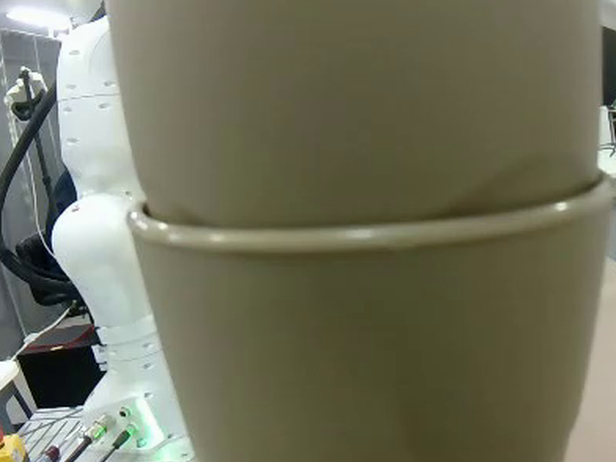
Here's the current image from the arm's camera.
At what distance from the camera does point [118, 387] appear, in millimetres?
Point [118, 387] appears at a camera distance of 828 millimetres.
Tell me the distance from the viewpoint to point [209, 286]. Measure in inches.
Along the camera's viewing axis, point [209, 286] is 2.6 inches out.
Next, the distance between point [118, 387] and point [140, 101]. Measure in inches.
Taking depth into account, point [118, 387] and point [140, 101] are 33.5 inches apart.
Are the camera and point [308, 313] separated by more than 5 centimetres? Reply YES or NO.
YES.
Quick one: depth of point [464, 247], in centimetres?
From the lens, point [464, 247] is about 5.8 centimetres away.
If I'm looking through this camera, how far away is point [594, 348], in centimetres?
From the viewpoint of this photo, point [594, 348] is 57.8 centimetres away.
